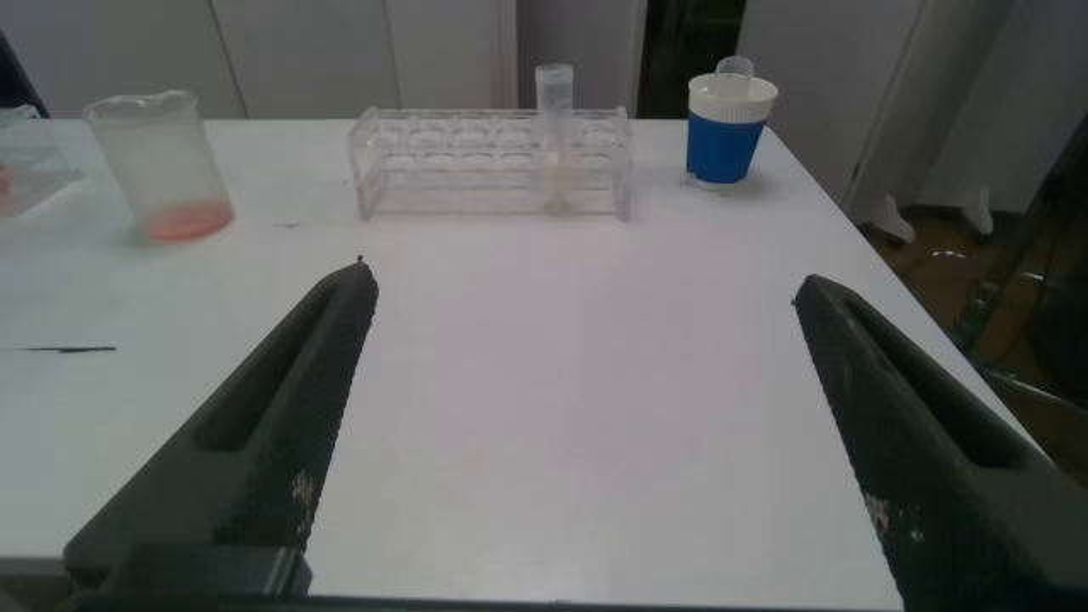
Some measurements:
Query: How long is it, the blue-banded white paper cup? Use cm. Digits only.
Result: 9.5
Query: distance from camera to the blue-banded white paper cup? Use cm. Digits only.
Result: 48.0
Query: I need the width of the blue-banded white paper cup. Use cm. Digits only.
Result: 6.3
